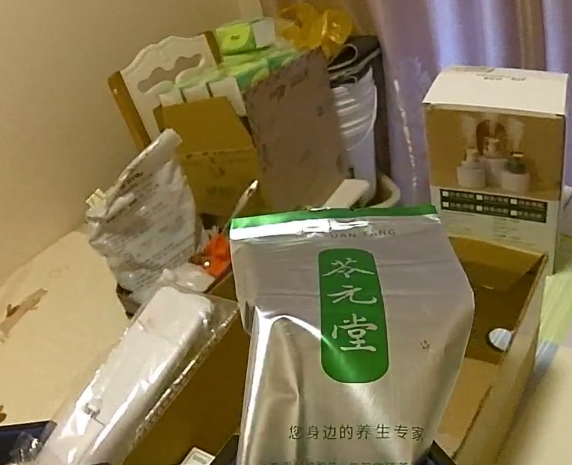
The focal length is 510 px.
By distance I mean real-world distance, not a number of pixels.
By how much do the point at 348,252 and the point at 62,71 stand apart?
1.536 m

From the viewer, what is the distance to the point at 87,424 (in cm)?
21.2

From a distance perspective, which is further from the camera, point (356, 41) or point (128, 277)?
point (356, 41)

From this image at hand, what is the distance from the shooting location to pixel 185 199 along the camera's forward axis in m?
1.111

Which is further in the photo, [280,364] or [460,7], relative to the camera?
[460,7]

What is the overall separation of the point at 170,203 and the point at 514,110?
816mm

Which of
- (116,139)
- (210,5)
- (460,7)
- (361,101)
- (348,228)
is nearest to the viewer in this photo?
(348,228)

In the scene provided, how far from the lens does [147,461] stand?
33.6cm

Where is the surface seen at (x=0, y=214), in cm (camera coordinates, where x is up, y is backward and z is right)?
(8.5, -135.8, -84.2)

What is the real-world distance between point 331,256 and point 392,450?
56 mm

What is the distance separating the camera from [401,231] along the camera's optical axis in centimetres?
14.8

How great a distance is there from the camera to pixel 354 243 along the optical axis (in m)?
0.146

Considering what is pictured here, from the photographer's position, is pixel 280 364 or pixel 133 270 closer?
pixel 280 364

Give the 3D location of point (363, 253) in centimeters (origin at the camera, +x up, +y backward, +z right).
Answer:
(-0.6, -14.1, 2.1)

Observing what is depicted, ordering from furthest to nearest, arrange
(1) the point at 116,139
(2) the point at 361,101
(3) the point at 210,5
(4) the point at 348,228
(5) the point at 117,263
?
(3) the point at 210,5 > (1) the point at 116,139 > (2) the point at 361,101 > (5) the point at 117,263 > (4) the point at 348,228

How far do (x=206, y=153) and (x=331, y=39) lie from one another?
0.543m

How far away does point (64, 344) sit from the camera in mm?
1060

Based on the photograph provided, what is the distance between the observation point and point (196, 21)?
5.705 ft

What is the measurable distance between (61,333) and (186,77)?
2.459 ft

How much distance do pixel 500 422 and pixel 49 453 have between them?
0.901 ft

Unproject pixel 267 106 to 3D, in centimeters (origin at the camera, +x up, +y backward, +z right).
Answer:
(28.0, -111.9, -4.4)

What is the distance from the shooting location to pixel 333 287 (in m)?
0.130

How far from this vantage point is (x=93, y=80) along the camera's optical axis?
149.9 cm
